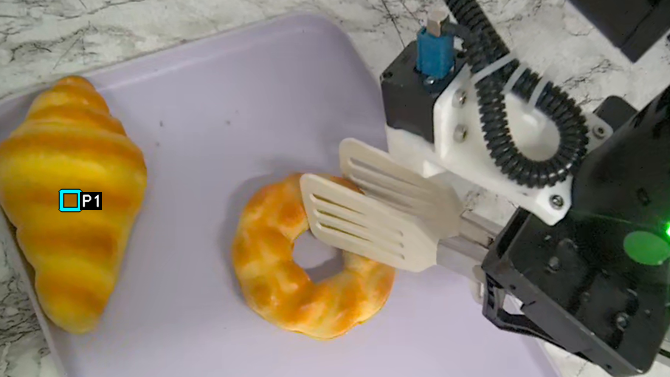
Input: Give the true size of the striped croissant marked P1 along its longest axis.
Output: Approx. 11.4 centimeters
